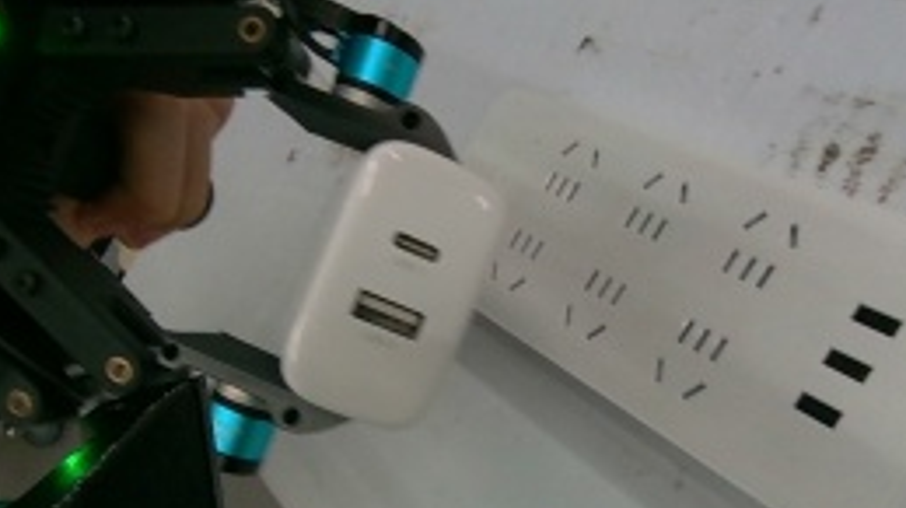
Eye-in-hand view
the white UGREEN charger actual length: 5 centimetres.
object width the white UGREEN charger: 3 centimetres.
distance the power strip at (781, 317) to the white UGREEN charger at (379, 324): 13 centimetres.
